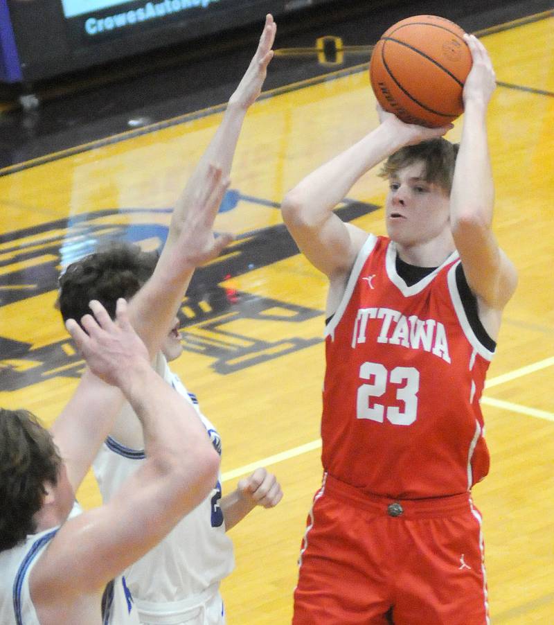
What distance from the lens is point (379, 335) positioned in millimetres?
7695

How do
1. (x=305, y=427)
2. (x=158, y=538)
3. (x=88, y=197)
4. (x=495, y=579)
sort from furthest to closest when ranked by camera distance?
1. (x=88, y=197)
2. (x=305, y=427)
3. (x=495, y=579)
4. (x=158, y=538)

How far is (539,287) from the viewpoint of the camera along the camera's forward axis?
1642 centimetres

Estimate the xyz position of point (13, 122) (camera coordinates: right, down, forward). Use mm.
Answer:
(-2520, -1812, 25453)

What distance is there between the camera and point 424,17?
27.6 ft

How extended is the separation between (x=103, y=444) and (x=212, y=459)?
7.89ft

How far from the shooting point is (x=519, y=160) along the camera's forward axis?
2095 centimetres

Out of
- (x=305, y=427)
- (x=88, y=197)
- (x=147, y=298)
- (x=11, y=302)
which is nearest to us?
(x=147, y=298)

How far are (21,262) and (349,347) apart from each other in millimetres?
11001

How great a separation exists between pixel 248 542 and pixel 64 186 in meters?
10.3

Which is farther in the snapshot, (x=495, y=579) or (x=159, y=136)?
(x=159, y=136)

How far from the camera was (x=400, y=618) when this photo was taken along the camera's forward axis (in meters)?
7.59

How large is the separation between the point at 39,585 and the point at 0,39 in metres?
20.6

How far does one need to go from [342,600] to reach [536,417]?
593 cm

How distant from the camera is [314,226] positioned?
759 centimetres

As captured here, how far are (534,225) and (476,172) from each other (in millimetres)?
11070

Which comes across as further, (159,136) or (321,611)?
(159,136)

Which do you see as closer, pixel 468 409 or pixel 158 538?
pixel 158 538

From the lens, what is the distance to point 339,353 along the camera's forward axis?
7852 millimetres

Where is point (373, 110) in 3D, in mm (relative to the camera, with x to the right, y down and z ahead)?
(858, -1792, 23625)

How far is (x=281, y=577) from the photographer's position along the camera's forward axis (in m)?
11.0

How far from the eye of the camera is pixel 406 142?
25.2ft

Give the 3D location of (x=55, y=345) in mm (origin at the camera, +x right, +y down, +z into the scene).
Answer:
(-1344, 199, 16109)
